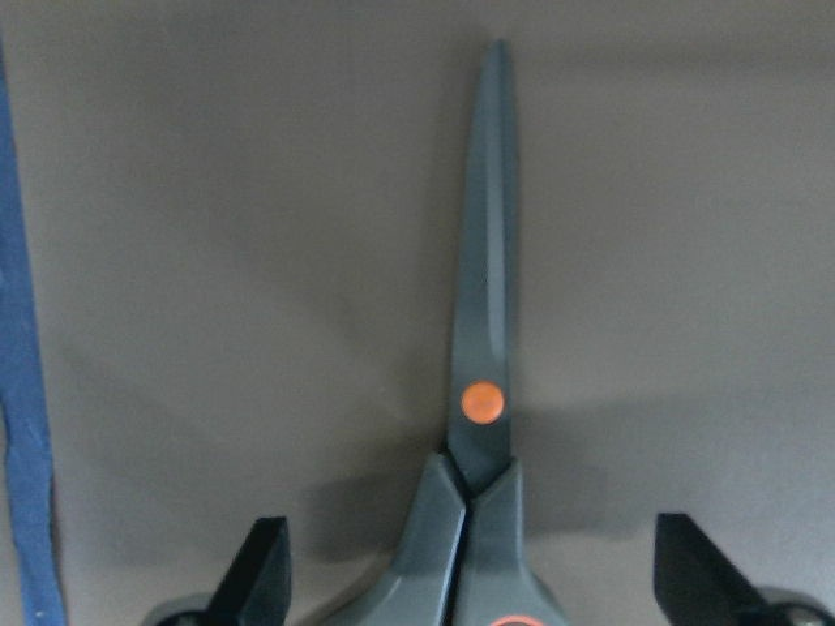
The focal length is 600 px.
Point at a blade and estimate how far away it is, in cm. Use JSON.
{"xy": [479, 446], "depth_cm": 14.6}
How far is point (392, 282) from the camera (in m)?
0.143
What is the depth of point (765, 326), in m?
0.154
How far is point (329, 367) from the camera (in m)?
0.145
